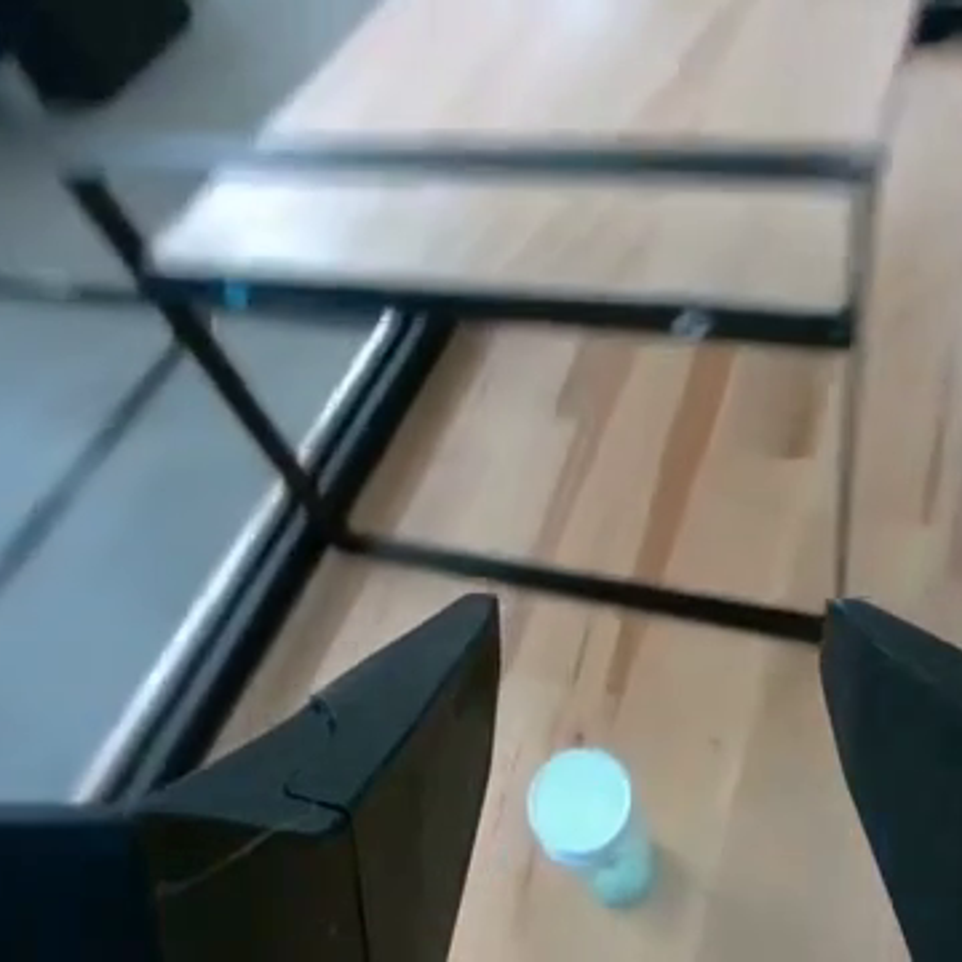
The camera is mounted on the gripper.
Question: Could you tell me whether the white cap at <578, 792> would fit into a gap 5 centimetres wide? Yes or no?
Answer: yes

